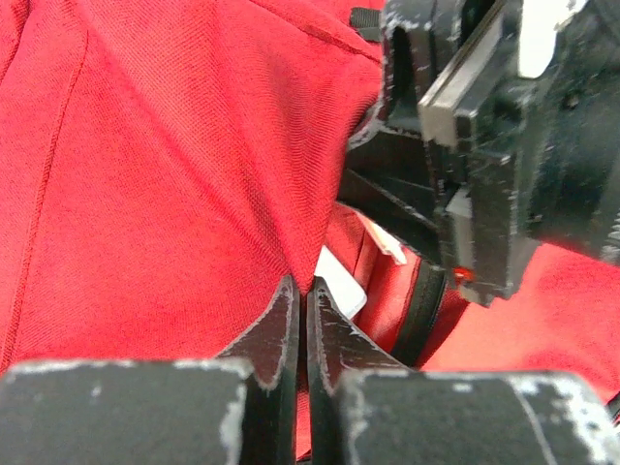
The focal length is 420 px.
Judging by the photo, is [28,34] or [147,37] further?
[28,34]

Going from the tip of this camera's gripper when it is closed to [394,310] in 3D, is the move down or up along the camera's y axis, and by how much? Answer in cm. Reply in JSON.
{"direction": "down", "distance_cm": 2.5}

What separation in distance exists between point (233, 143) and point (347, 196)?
0.167 ft

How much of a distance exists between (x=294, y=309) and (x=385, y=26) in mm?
70

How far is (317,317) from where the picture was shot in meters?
0.103

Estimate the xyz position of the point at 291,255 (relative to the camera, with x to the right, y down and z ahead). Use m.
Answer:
(-0.006, 0.007, 0.137)

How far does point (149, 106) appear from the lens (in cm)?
16.4

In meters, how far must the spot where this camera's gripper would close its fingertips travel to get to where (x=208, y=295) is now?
0.066

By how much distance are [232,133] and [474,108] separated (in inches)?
4.29

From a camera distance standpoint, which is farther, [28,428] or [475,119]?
[475,119]

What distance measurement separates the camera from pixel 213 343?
0.642 feet

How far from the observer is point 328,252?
233mm

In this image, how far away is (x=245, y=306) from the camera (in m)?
0.196

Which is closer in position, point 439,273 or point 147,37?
point 147,37

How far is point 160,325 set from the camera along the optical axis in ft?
0.641

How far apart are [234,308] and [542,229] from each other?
5.33 inches

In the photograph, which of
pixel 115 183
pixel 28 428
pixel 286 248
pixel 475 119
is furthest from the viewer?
pixel 115 183

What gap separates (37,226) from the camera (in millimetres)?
191

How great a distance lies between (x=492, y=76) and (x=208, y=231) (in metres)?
0.145

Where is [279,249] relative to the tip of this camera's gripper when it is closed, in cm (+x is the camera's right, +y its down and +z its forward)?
(-1.1, -1.2, 2.8)

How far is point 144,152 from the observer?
0.192 m

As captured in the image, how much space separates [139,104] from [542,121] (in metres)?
0.154

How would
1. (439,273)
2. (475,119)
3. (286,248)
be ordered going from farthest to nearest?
(439,273), (286,248), (475,119)

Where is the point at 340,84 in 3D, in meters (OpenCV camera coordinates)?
(0.013, -0.063, 0.179)

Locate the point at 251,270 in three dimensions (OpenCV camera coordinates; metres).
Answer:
(-0.027, 0.018, 0.193)

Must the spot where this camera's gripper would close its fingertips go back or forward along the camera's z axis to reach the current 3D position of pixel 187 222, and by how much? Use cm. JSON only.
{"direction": "forward", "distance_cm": 4.5}

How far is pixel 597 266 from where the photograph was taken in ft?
0.850
